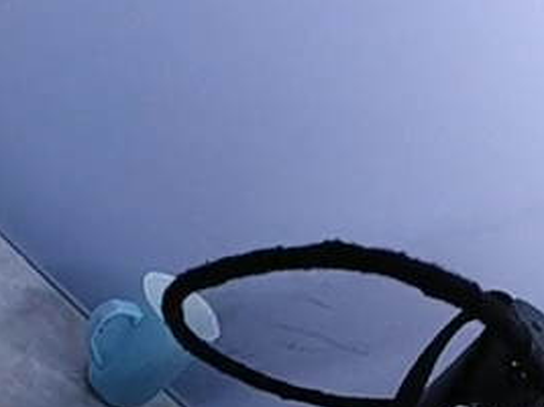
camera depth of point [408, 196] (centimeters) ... 69.8
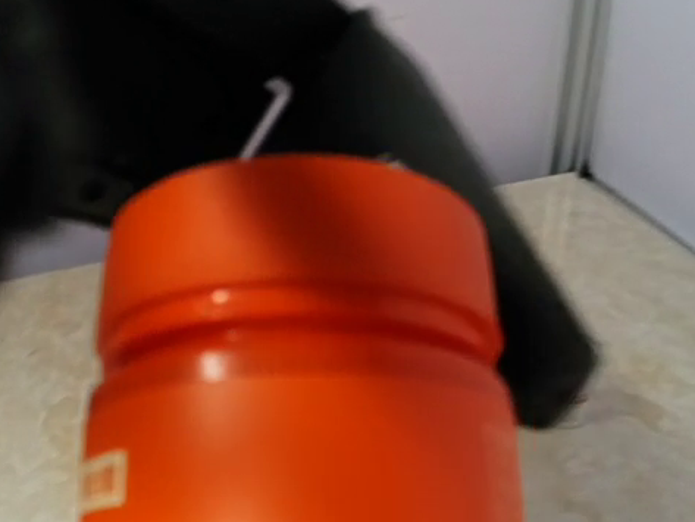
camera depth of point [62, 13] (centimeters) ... 10.3
